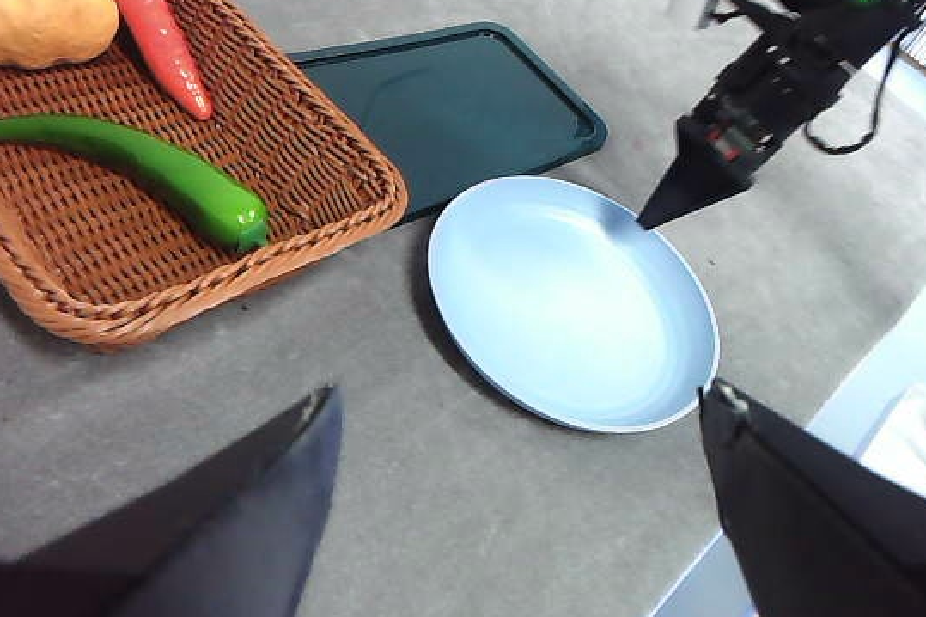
Which way is the wicker basket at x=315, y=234, left or right of the gripper jaws?
Answer:
left
To line the hand up with the yellow-orange fruit, how far left or right, and how far up or down?
Answer:
left: 26.5 cm / up: 4.5 cm
Sideways distance, fingertips to the pepper?
Answer:
left: 20.2 cm
By how much should the gripper move forward to bring its tips level with the wicker basket?
Answer:
approximately 24.6 cm
Question for the scene: gripper goes 20 cm ahead in its facing direction — is the yellow-orange fruit still beyond it?
Answer:
yes
How far to go forward till I'm level with the pepper?
Answer:
approximately 28.3 cm
